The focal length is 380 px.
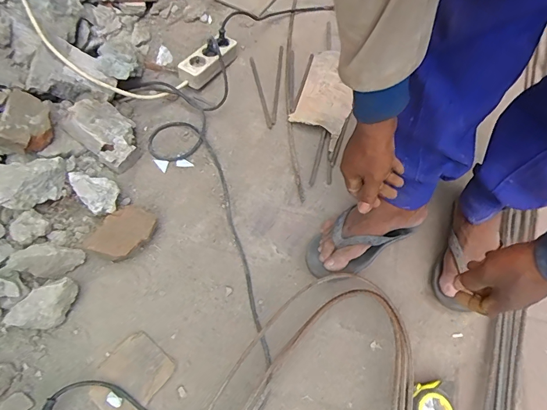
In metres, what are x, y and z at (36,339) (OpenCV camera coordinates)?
(-0.375, 0.213, 0.610)

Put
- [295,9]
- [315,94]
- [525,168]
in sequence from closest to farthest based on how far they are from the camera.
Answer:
[525,168]
[315,94]
[295,9]

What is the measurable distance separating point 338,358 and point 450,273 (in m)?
0.23

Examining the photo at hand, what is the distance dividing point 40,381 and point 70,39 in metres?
0.73

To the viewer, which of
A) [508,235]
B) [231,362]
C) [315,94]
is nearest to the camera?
[231,362]

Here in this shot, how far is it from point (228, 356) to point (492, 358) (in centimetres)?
42.0

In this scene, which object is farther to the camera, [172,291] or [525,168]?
[172,291]

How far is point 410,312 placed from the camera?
2.178ft

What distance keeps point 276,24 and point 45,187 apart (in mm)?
664

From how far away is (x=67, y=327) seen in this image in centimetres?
62.1

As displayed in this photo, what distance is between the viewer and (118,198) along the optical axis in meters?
0.73

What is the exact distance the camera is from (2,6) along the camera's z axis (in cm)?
79.6

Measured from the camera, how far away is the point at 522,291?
0.40 metres

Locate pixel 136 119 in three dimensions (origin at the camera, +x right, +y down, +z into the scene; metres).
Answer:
(-0.290, -0.182, 0.817)

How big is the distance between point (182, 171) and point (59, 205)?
23.4cm

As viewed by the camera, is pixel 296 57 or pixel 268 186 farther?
pixel 296 57

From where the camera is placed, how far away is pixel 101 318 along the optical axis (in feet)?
2.07

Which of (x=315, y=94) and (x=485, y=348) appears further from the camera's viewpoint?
(x=315, y=94)

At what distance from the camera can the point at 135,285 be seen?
0.67 meters

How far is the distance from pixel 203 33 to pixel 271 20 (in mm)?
174

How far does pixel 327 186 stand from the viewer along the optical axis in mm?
774

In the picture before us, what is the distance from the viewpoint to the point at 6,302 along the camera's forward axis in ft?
2.03

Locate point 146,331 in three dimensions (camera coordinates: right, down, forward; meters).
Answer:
(-0.206, 0.206, 0.627)
